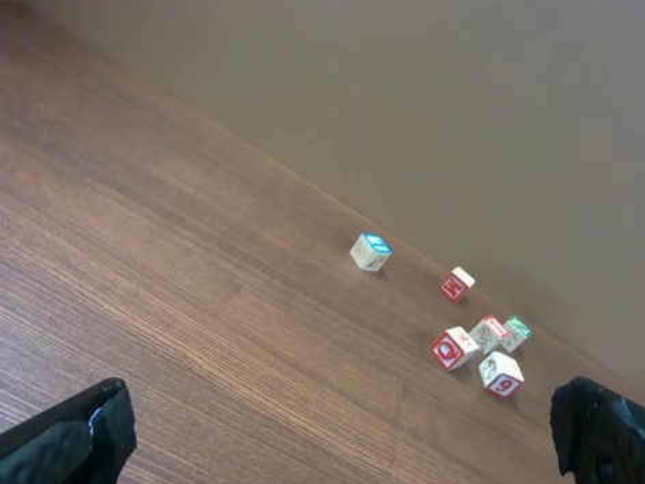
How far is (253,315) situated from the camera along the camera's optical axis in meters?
0.359

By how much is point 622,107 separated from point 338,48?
0.353 metres

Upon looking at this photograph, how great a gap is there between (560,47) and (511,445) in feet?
1.443

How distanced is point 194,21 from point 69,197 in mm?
336

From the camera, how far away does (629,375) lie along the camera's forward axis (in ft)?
2.114

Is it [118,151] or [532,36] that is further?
[532,36]

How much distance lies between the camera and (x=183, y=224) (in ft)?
1.334

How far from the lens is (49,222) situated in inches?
13.01

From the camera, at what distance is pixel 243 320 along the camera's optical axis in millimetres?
349

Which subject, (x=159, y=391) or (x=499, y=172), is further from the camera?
(x=499, y=172)

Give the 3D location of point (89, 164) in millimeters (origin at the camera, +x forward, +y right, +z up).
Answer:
(406, -205, 68)

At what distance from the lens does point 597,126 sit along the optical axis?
0.521 metres

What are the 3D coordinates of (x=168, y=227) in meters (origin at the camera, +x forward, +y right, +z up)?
(0.392, -0.132, 0.012)

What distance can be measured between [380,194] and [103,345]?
0.425 metres

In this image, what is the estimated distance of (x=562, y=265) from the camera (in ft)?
1.966

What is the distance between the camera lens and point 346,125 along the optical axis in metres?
0.591

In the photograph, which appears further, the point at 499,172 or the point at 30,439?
the point at 499,172

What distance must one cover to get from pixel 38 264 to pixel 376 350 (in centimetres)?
26.9

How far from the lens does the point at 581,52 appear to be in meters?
0.495

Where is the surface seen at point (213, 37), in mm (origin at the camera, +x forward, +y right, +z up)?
(586, -140, 265)

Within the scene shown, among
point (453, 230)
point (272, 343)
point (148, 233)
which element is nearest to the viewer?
point (272, 343)

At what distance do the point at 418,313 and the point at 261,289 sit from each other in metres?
0.194

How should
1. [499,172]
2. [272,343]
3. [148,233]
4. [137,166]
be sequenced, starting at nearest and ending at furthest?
[272,343] → [148,233] → [137,166] → [499,172]
